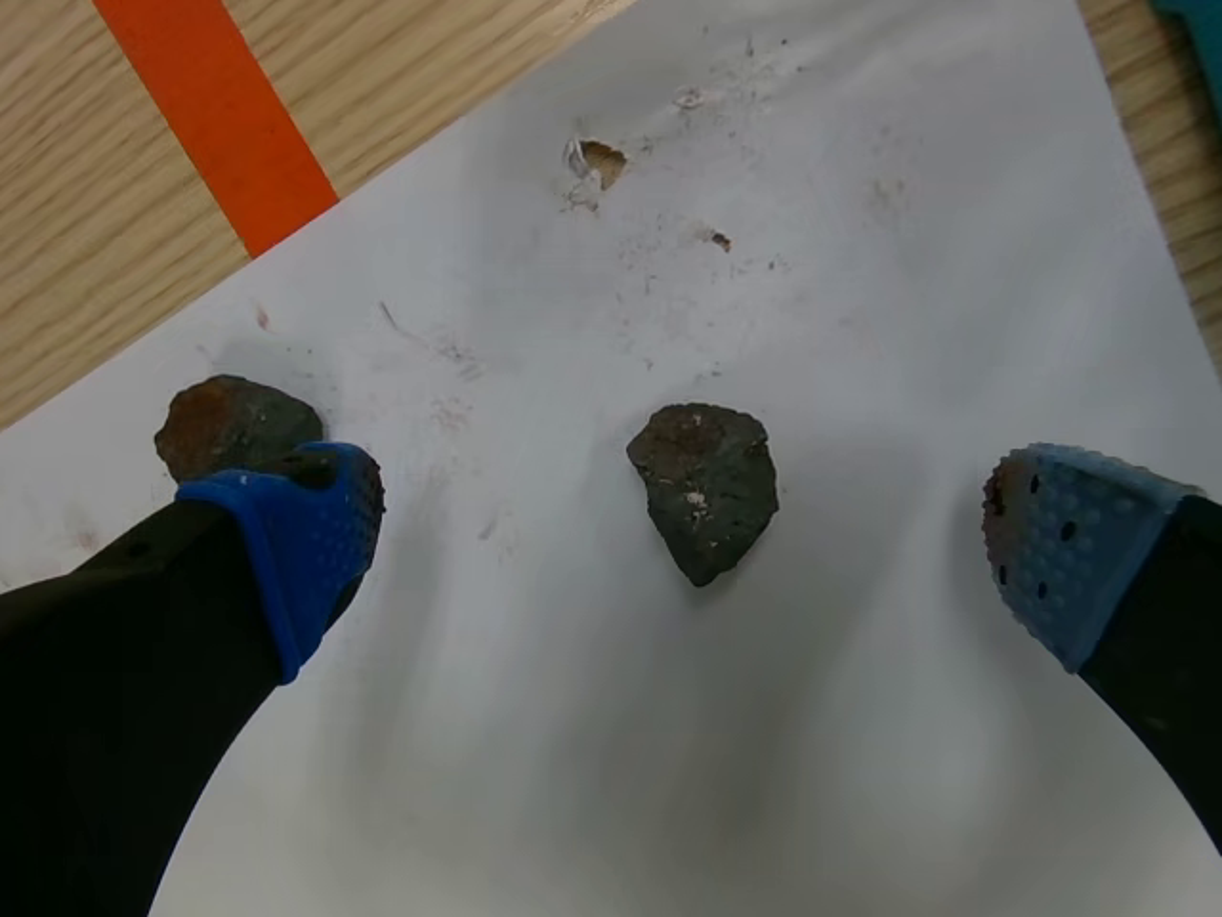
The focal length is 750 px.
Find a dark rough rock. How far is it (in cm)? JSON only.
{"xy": [701, 459], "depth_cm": 12.0}
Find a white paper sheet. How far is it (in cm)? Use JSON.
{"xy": [537, 726], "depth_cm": 15.1}
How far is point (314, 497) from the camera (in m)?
0.095
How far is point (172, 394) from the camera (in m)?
0.141
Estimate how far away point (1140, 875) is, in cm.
14.5
